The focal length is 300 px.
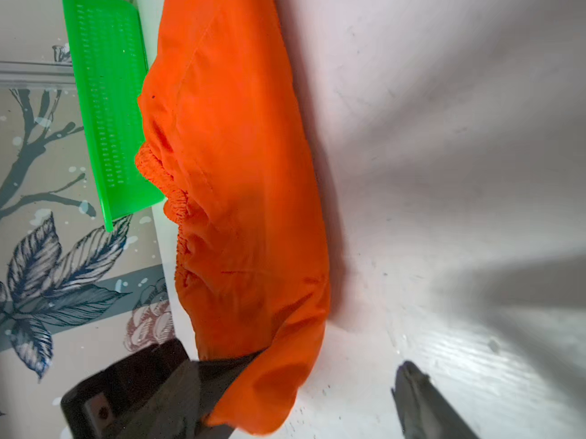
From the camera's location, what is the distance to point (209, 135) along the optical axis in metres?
0.206

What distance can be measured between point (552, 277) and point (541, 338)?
1.8 centimetres

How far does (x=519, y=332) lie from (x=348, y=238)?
74 mm

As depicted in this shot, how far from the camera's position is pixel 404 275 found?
0.123m

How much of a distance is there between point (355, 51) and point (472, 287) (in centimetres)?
9.3

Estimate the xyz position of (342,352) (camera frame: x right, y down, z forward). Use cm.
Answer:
(2.7, 6.8, 16.9)

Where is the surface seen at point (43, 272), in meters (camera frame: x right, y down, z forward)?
(-0.549, 0.107, 0.682)

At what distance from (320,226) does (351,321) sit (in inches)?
1.95

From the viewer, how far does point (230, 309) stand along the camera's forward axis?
0.728 feet

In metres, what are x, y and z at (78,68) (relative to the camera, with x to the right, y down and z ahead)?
(-0.294, -0.195, 0.411)

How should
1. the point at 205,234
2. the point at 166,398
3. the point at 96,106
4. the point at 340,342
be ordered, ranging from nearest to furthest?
the point at 166,398
the point at 340,342
the point at 205,234
the point at 96,106

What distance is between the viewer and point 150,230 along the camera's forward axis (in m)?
0.793

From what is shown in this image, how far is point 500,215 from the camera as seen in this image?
0.088 m

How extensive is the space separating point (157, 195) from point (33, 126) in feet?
1.426

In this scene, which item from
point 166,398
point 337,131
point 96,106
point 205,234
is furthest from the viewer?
point 96,106

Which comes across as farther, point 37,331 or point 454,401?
point 37,331

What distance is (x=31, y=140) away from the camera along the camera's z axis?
68.6 centimetres

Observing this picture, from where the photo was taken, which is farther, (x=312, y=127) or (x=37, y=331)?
(x=37, y=331)

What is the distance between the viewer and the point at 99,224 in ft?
2.428

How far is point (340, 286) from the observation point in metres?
0.160

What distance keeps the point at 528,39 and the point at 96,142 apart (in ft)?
1.659

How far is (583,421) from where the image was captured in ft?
0.267

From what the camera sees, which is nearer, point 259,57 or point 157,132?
point 259,57
